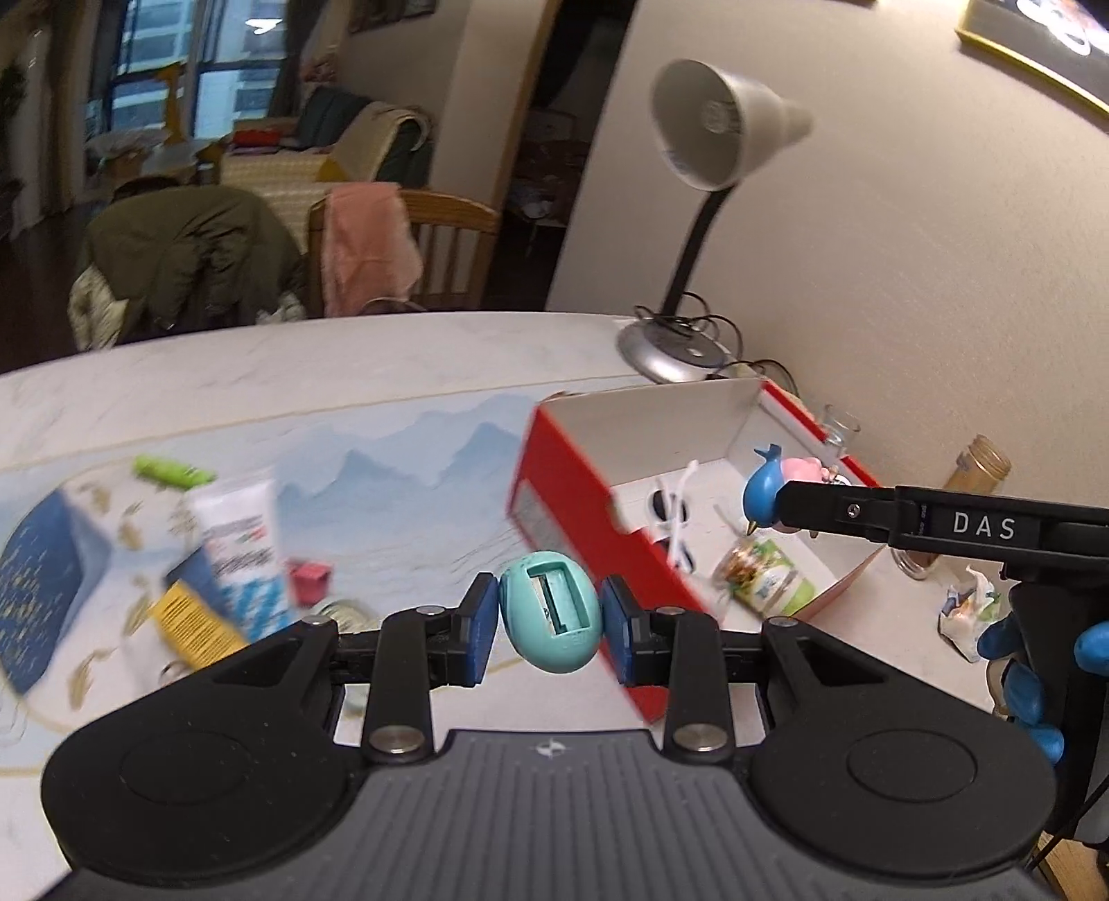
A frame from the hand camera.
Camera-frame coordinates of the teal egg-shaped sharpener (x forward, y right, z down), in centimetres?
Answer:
14.4, 0.0, 3.9
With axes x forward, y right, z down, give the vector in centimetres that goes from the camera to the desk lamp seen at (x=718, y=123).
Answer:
42.4, 17.1, -34.2
